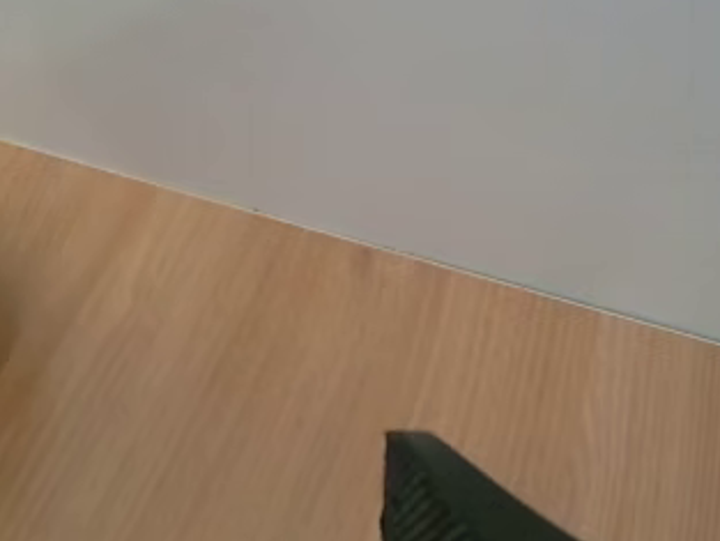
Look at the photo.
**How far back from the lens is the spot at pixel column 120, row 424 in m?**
approx. 0.449 meters

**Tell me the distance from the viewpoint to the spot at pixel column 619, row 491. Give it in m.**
approx. 0.445 meters

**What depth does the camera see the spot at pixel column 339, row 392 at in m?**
approx. 0.468 meters

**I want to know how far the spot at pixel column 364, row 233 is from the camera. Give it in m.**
approx. 0.517 meters

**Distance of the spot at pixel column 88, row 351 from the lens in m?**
approx. 0.474 meters

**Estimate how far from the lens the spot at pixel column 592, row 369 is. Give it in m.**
approx. 0.485 meters

